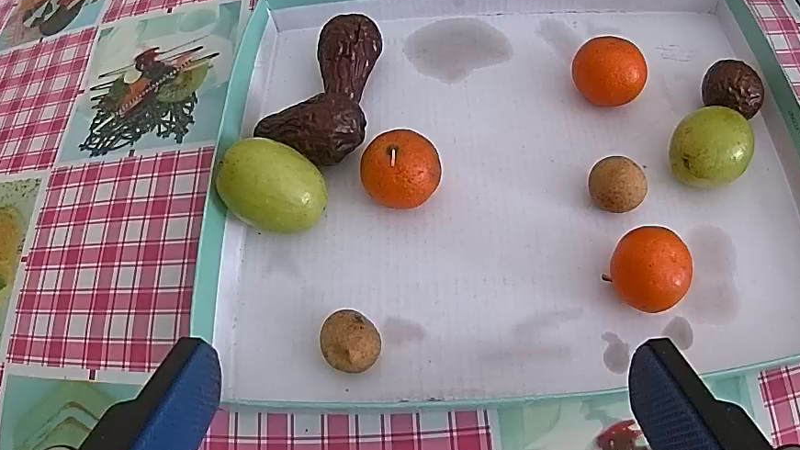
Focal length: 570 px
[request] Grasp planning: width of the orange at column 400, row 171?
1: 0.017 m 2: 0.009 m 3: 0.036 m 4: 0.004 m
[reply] 3
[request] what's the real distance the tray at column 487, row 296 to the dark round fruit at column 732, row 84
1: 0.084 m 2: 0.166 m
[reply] 2
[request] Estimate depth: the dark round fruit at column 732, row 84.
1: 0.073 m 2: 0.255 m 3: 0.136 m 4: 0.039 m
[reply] 2
